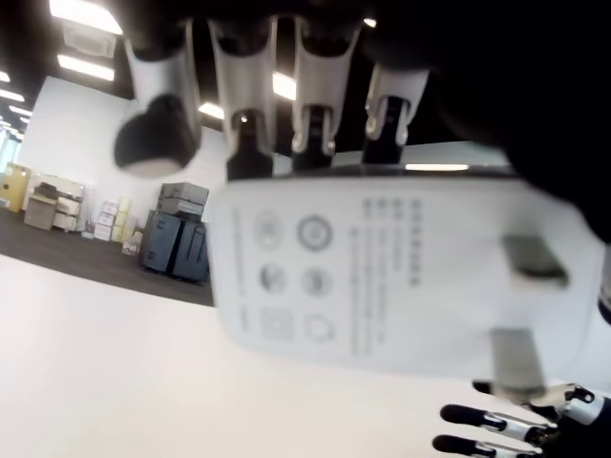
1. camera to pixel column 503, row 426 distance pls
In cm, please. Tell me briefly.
The depth is 19.3 centimeters.
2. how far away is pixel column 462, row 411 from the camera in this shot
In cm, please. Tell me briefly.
Pixel column 462, row 411 sits about 20.3 centimeters away.
